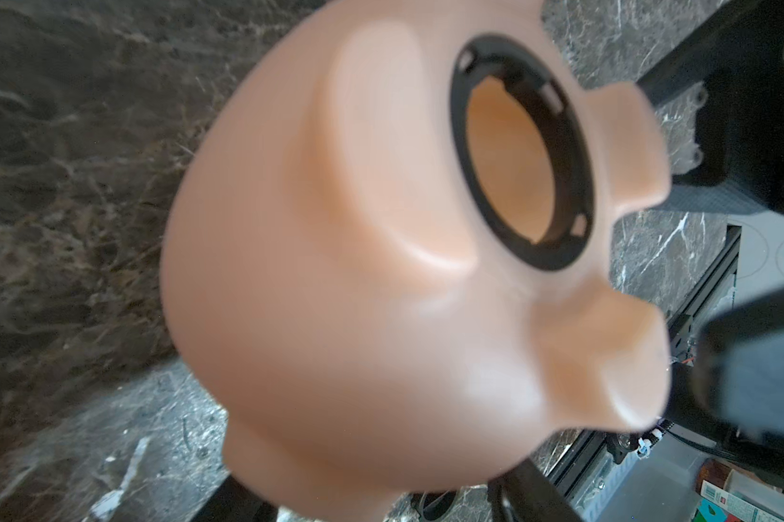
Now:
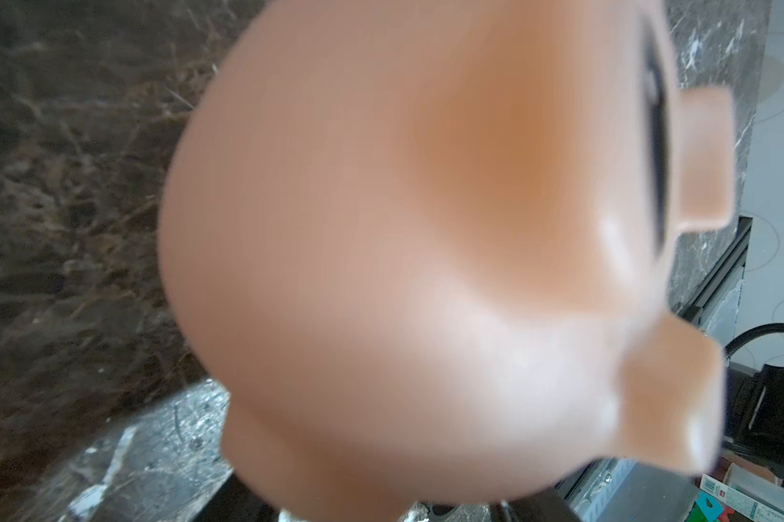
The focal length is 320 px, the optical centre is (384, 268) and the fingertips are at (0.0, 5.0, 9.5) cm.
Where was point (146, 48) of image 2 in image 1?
[160, 112]
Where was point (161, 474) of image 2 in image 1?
[171, 480]
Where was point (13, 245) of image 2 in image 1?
[48, 283]
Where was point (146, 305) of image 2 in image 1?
[159, 330]
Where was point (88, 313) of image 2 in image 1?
[110, 338]
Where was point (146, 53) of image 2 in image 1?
[160, 116]
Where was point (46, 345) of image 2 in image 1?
[74, 367]
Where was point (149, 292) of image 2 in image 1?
[161, 318]
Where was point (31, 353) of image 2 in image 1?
[61, 374]
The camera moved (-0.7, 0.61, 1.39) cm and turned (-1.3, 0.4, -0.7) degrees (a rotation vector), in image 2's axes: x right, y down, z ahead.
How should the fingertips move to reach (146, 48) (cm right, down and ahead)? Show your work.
In image 1: (160, 112)
Lens distortion: small
Without the rotation = (160, 112) rotated by (1.3, -0.4, 0.7) degrees = (156, 99)
Parallax in y = 99 - 48 = 51 px
Pixels from centre = 99 - 268 = -169 px
Depth = (focal length · move down - pixels from centre · move ahead) / parallax = (320 · 0.61 - (-169) · 1.39) / 51 = (195.2 - (-234.91)) / 51 = 430.11 / 51 = 8.4 cm
Right of the camera ≈ -6.3 cm
Down from the camera ≈ -5.4 cm
Offset = (right, down, depth) - fingertips = (-6.3, -5.4, 8.4) - (0.0, 5.0, 9.5) = (-6.3, -10.4, -1.1) cm
If I closed now, would that point be between the fingertips? no
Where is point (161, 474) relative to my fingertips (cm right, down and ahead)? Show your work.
In image 1: (171, 480)
Lens distortion: small
Without the rotation = (171, 480) rotated by (1.3, -0.4, 0.7) degrees = (168, 468)
Parallax in x = 168 - 161 = 7 px, too small to triangulate
Estimated depth ≈ 11.0 cm
Right of the camera ≈ -7.7 cm
Down from the camera ≈ 6.7 cm
Offset = (right, down, depth) - fingertips = (-7.7, 6.7, 11.0) - (0.0, 5.0, 9.5) = (-7.7, 1.7, 1.5) cm
If I closed now, would that point be between the fingertips? no
